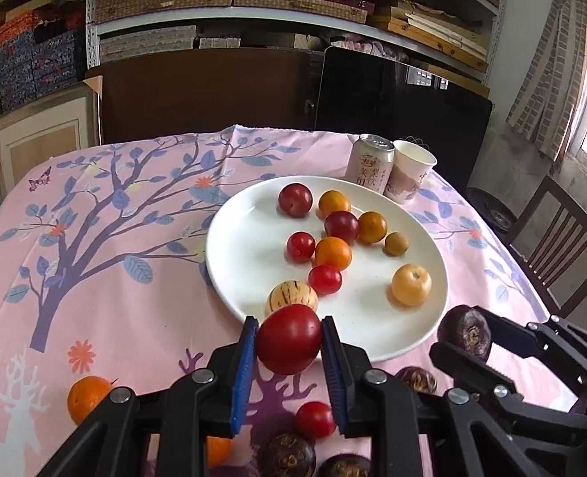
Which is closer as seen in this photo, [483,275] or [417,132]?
[483,275]

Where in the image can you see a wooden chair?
(560,249)

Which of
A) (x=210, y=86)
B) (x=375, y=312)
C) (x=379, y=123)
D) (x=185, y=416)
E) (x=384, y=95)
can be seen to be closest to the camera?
(x=185, y=416)

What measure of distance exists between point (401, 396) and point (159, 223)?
1.038 ft

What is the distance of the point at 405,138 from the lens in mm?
1113

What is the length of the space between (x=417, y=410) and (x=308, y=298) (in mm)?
148

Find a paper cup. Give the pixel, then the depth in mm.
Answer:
[410, 171], 365 mm

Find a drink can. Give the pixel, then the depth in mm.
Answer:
[370, 162], 355 mm

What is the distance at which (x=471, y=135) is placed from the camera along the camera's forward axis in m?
1.135

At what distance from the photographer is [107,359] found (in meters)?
0.176

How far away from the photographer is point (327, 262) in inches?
10.21

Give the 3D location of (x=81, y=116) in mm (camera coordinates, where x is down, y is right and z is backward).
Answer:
(-485, -795, -731)

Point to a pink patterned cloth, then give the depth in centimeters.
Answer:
[114,232], 28.1 centimeters

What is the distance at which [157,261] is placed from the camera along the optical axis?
0.264 m

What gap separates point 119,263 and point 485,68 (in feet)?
5.511

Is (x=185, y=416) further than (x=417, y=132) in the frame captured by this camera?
No

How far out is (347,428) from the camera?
2.44 inches

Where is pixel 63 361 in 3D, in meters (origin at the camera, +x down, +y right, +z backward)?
(0.105, -0.206, -0.161)

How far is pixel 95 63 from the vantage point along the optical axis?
691 mm

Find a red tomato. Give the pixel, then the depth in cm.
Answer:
[290,339], 10.3 cm

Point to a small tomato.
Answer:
(315, 420)

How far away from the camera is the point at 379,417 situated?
0.200 feet

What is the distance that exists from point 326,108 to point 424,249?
0.857 m
